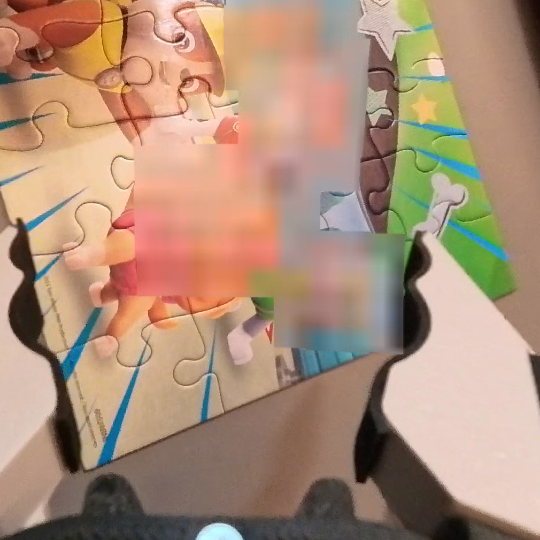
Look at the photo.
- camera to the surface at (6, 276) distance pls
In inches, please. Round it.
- 4 in
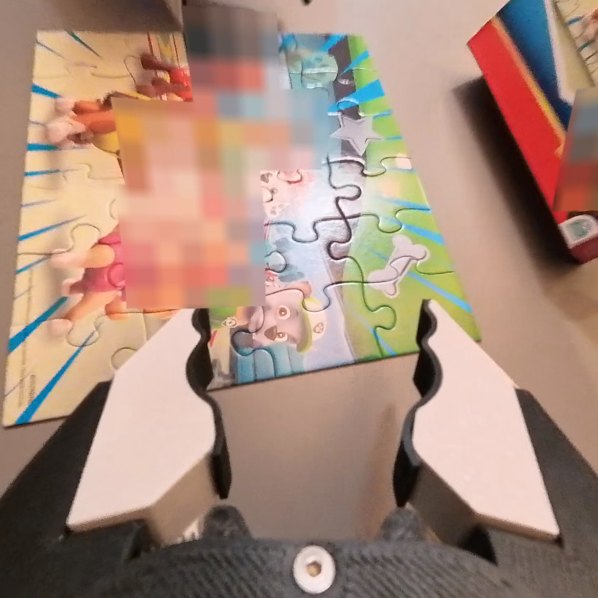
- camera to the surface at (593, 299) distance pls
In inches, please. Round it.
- 8 in
